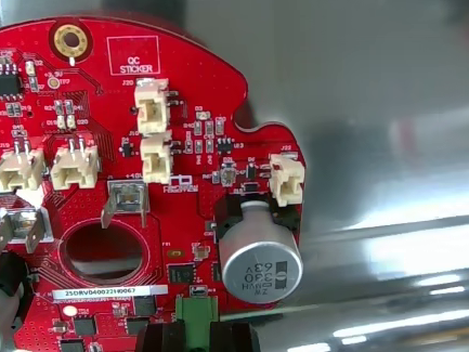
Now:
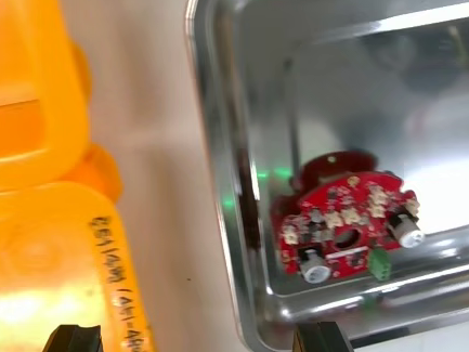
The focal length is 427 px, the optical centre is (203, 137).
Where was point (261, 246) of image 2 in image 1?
out of view
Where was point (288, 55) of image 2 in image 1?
out of view
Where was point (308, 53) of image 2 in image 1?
out of view
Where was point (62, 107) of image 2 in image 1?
out of view
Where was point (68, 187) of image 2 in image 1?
out of view
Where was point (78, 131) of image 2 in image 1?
out of view
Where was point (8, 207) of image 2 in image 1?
out of view
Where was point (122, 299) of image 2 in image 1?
out of view
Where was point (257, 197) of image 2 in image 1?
out of view
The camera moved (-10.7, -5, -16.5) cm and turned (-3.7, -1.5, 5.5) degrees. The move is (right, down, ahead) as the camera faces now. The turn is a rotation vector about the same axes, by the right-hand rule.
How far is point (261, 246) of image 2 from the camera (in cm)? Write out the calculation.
In image 1: out of view, so can't triangulate
Depth ≈ 27.7 cm
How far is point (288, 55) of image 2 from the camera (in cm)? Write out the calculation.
In image 1: out of view, so can't triangulate
Depth ≈ 23.5 cm
